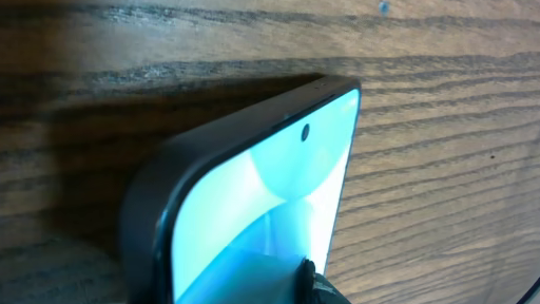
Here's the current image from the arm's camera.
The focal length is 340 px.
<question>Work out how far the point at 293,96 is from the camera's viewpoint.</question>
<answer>8.3 centimeters</answer>
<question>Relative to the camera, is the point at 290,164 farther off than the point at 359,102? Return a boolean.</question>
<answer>False</answer>
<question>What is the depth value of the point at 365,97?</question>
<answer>10.6 centimeters</answer>
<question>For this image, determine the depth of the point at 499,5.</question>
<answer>12.5 centimeters</answer>
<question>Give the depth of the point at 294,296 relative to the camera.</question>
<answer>9.4 centimeters</answer>
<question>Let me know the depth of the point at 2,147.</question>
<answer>5.9 centimeters</answer>
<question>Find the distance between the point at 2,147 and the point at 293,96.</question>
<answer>6.1 centimeters</answer>
